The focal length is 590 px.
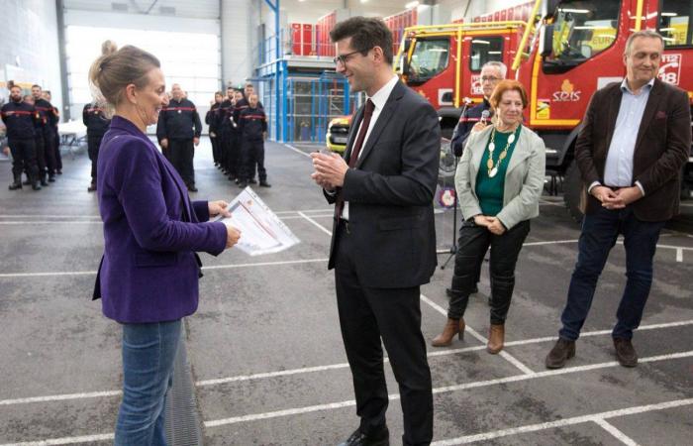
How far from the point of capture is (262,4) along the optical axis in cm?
2916

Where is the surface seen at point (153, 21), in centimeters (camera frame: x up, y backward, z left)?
(938, -2733, 897)

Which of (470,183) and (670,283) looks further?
(670,283)

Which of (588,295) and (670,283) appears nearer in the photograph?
(588,295)

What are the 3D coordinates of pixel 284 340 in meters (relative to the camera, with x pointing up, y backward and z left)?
(-0.82, -4.09, 0.43)

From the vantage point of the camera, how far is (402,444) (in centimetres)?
272

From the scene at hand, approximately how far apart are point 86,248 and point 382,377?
5.17 metres

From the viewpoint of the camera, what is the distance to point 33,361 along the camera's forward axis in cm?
372

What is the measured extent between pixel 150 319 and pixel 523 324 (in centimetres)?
326

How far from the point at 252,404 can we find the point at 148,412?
1.22m

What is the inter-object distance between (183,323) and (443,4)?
23.8 metres

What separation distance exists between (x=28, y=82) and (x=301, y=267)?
16438 millimetres

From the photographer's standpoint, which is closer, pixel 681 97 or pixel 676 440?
pixel 676 440

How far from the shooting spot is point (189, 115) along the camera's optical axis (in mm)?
10703

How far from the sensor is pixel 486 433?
2926mm

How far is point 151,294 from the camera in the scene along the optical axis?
6.31 feet

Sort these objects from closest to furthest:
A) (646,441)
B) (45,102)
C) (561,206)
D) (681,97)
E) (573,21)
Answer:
(646,441)
(681,97)
(573,21)
(561,206)
(45,102)

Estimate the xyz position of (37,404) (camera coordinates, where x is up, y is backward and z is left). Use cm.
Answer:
(-98, -317, 167)

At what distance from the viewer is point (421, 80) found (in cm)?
1240

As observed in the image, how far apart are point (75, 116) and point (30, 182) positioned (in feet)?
58.6

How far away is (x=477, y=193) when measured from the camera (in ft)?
12.8

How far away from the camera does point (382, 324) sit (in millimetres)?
2365

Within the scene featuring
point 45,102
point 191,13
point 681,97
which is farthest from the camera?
point 191,13
